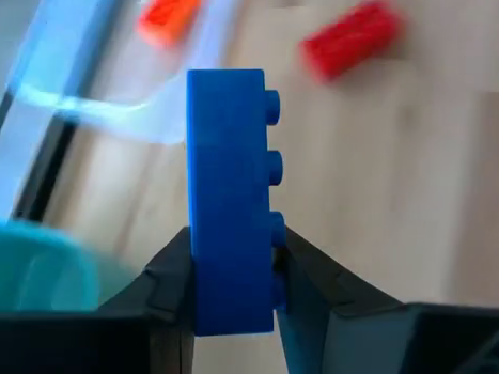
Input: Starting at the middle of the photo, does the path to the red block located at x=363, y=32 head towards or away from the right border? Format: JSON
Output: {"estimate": "towards"}
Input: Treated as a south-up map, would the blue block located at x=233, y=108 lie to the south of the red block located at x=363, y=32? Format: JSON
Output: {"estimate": "no"}
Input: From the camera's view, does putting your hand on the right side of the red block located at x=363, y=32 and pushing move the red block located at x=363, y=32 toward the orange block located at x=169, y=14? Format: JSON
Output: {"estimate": "yes"}
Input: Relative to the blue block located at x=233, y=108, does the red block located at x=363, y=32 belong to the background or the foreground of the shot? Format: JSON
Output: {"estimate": "the background"}
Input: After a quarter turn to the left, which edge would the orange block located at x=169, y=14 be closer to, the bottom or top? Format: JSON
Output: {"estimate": "bottom"}
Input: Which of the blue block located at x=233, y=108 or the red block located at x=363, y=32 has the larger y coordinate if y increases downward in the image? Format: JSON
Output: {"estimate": "the blue block"}
